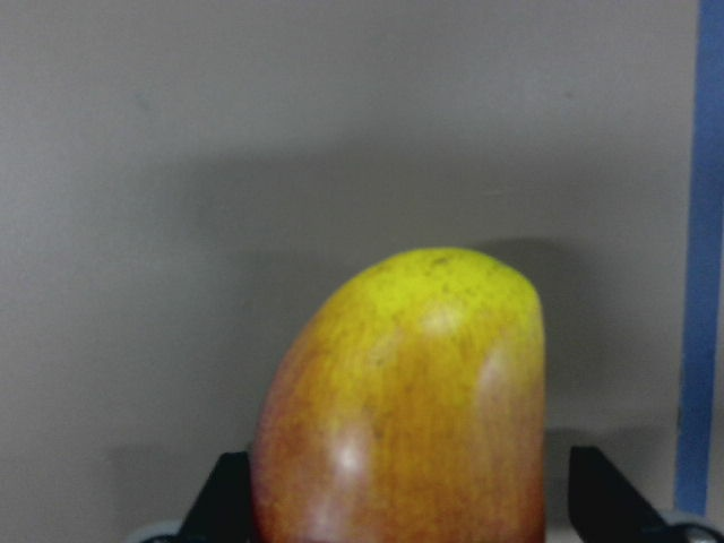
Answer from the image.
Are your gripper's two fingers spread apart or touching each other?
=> They are spread apart, one on each side at the bottom of the view.
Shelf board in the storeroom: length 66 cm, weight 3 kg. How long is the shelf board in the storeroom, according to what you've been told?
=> The shelf board is 66 cm long.
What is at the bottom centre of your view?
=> It is a mango.
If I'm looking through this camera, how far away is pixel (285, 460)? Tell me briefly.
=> Somewhere near 108 millimeters.
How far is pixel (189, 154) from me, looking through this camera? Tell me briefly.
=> Roughly 135 millimeters from the viewpoint.
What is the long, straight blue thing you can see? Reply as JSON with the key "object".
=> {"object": "blue strip"}
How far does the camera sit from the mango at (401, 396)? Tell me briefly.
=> The camera is 101 millimeters from the mango at (401, 396).
